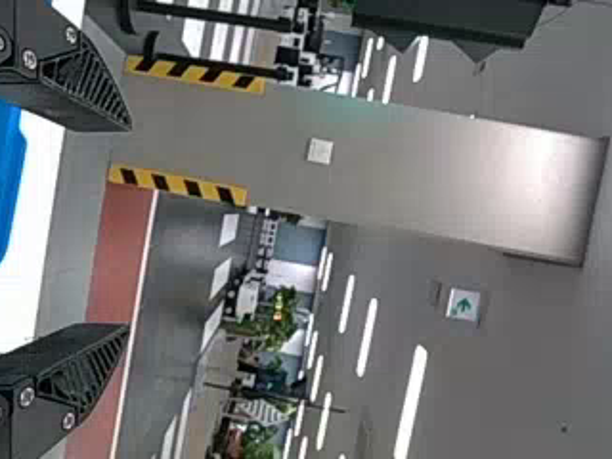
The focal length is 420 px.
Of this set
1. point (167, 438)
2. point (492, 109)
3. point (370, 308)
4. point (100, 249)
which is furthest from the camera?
point (370, 308)

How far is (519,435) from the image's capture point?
8.531ft

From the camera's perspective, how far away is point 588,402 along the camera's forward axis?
2134mm

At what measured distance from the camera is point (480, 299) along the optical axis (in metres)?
3.270

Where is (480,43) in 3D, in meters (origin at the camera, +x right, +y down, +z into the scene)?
(0.699, -0.751, 1.706)

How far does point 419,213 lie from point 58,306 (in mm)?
1934

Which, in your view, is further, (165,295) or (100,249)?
(165,295)

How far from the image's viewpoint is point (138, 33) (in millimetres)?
2316

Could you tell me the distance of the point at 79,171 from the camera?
1934 mm

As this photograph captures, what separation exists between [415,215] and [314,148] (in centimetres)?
65.9

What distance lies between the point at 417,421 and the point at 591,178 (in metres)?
2.819

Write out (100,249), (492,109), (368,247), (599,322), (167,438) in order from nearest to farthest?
(599,322)
(100,249)
(492,109)
(167,438)
(368,247)

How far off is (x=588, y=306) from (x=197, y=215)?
382.1cm

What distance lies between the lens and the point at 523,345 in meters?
2.717

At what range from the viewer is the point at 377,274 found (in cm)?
687.4

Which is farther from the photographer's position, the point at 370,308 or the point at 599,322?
the point at 370,308

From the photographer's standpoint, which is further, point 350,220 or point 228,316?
point 228,316

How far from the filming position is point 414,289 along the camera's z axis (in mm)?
4986

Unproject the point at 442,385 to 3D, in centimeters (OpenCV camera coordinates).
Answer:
(119.4, 137.3, 373.2)

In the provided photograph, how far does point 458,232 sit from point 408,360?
2.815 m

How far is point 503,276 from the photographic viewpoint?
3106 mm

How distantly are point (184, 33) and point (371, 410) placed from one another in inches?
199.42

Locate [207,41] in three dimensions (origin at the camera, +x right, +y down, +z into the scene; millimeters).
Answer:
(-902, -1724, 3700)
